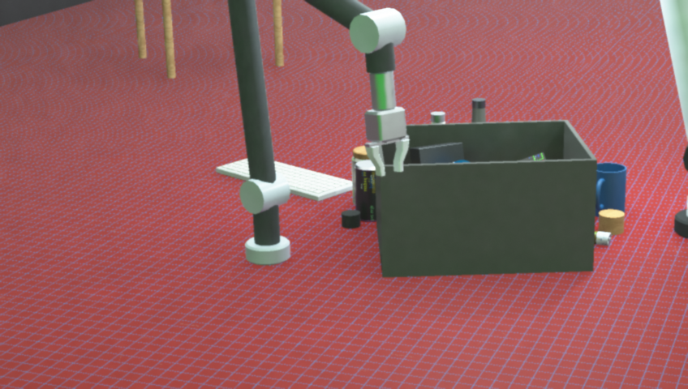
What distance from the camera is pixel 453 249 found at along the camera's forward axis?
236.9 centimetres

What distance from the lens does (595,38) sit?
4598 mm

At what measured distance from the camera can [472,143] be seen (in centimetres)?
260.9

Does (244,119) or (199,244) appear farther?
(199,244)

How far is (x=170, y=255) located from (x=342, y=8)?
662mm

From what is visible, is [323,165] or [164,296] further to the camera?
[323,165]

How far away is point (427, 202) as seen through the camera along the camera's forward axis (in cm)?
234.0

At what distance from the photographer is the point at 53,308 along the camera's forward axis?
2.285m

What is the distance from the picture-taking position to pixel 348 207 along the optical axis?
2793 millimetres

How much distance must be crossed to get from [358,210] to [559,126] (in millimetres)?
460

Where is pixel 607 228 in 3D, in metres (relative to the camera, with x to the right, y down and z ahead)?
(0.538, 0.071, 2.575)

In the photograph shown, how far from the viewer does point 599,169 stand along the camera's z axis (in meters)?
2.717

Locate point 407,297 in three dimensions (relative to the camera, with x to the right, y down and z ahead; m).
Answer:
(0.116, 0.187, 2.290)

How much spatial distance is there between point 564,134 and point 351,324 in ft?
2.318

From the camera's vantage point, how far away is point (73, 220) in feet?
9.053

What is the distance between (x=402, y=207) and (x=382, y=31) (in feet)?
1.207

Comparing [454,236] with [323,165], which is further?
[323,165]

